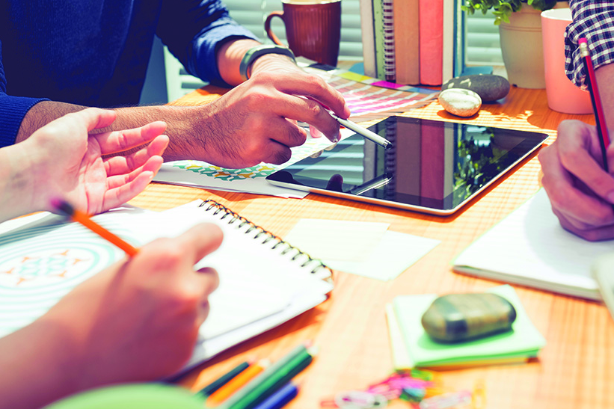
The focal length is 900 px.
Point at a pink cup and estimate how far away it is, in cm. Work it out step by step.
Location: (557, 66)
Edge pixels: (549, 10), (569, 113)
Span in pixels = √((569 − 549)² + (113 − 10)²) = 105 px
Real span ≈ 11.5 cm
Distance from the camera = focal length × real span ÷ span in pixels = 900 × 11.5 ÷ 105 = 98.6 cm
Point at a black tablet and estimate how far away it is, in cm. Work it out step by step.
Location: (413, 164)
Edge pixels: (267, 178), (539, 145)
Span in pixels = √((539 − 267)² + (178 − 145)²) = 274 px
Real span ≈ 24.7 cm
Distance from the camera = focal length × real span ÷ span in pixels = 900 × 24.7 ÷ 274 = 81.1 cm
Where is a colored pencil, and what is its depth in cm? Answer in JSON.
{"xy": [602, 134], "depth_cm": 64.9}
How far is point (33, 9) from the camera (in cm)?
99.8
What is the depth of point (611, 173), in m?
0.638
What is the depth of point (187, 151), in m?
0.815
